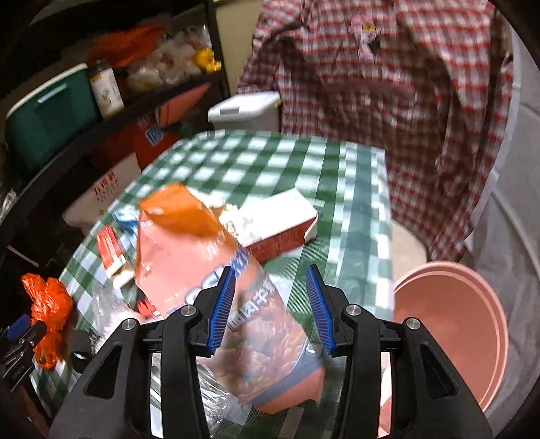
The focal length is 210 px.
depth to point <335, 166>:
322 mm
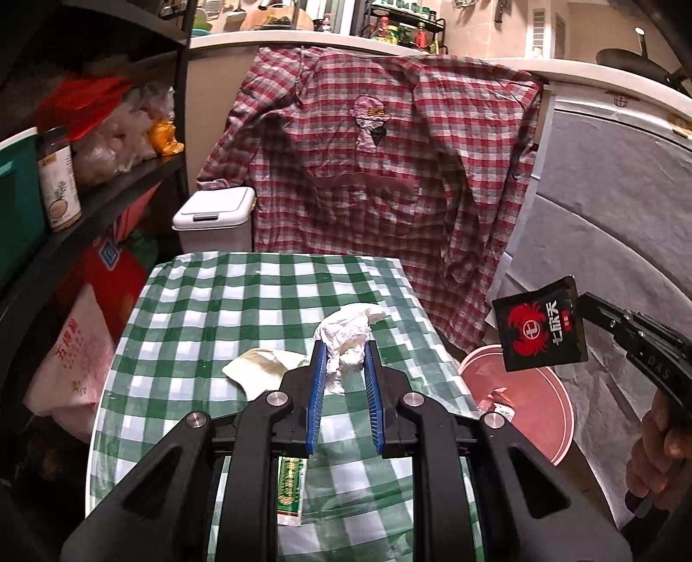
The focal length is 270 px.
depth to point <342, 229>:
807 mm
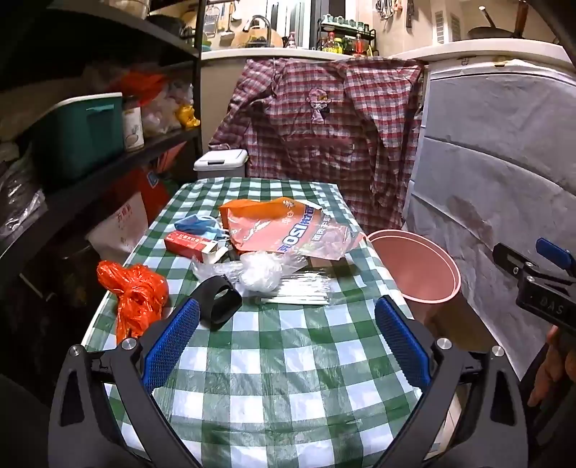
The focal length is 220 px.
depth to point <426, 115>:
514 mm
